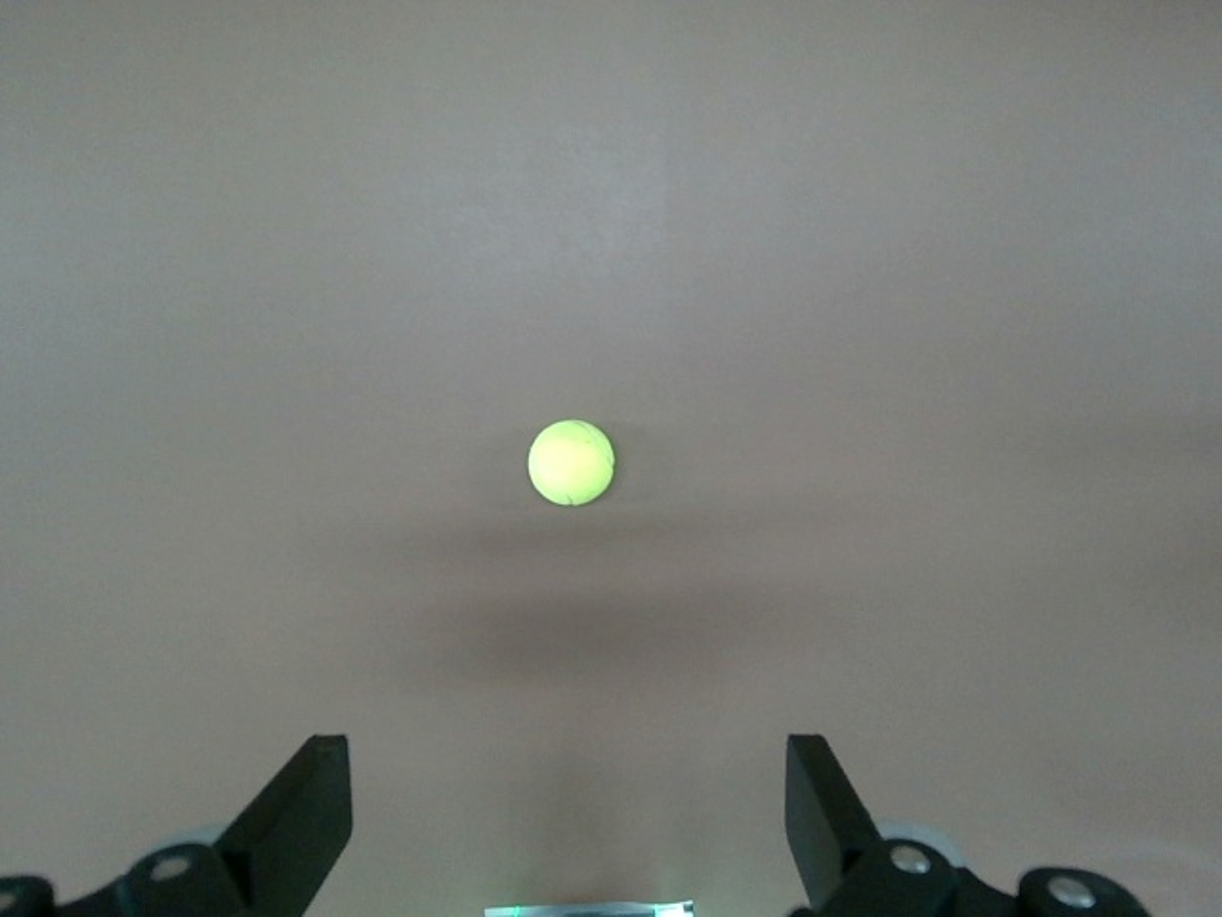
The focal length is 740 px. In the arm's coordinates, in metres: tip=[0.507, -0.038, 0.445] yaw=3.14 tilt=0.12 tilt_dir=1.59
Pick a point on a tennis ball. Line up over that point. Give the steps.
Tennis ball: at (569, 461)
Where the gripper would land: (601, 436)
Error right in the image ~ -0.024 m
Error up in the image ~ -0.017 m
Image right, in the arm's axes = (cos(yaw), sin(yaw)) = (cos(3.14), sin(3.14)) = (-1.000, 0.002)
Image up, in the arm's axes = (-sin(yaw), cos(yaw)) = (-0.002, -1.000)
Move = error right * image right + error up * image up = -0.024 * (-1.000, 0.002) + (-0.017) * (-0.002, -1.000) = (0.024, 0.017) m
Target = tip + move = (0.507, -0.038) + (0.024, 0.017) = (0.531, -0.021) m
Distance to move = sqrt(0.024**2 + 0.017**2) = 0.029 m
Lined up already (within 0.02 m)? 0.029 >= 0.02, so no
